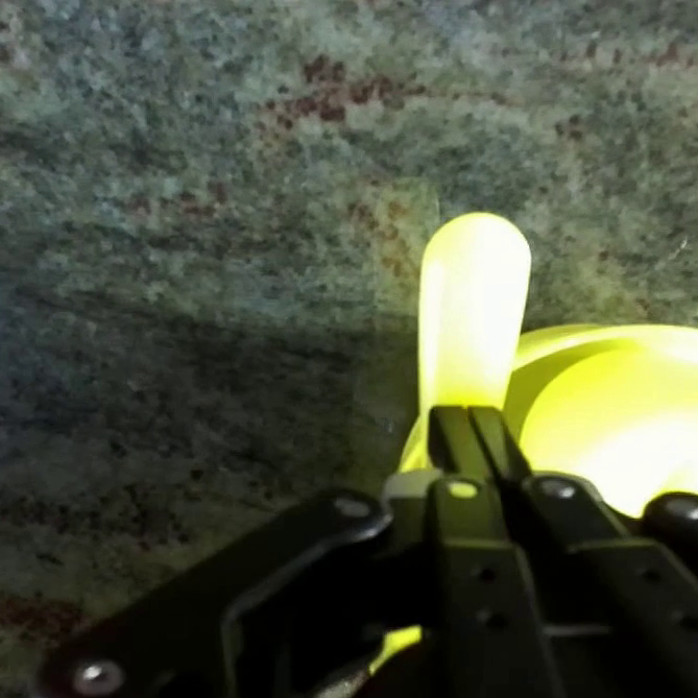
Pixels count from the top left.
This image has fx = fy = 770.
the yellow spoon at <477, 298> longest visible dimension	4.1 cm
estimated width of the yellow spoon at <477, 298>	2.2 cm
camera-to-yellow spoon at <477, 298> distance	16.2 cm
